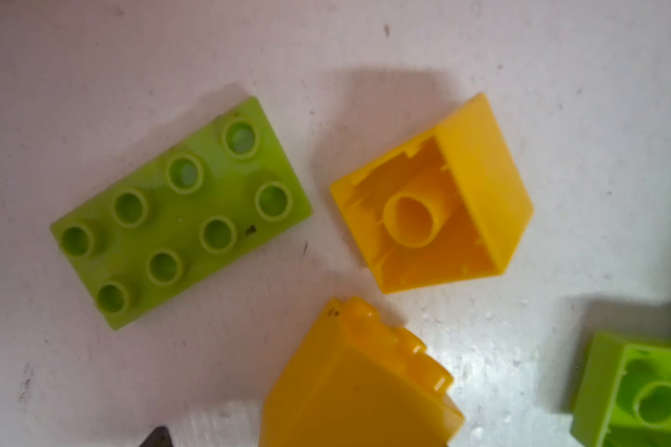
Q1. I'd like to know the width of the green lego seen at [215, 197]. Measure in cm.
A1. 3.1 cm.

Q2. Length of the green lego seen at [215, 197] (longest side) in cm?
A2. 6.2 cm.

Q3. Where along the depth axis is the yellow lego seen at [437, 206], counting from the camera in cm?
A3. 7.6 cm.

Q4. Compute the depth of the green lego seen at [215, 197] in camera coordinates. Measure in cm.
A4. 9.1 cm.

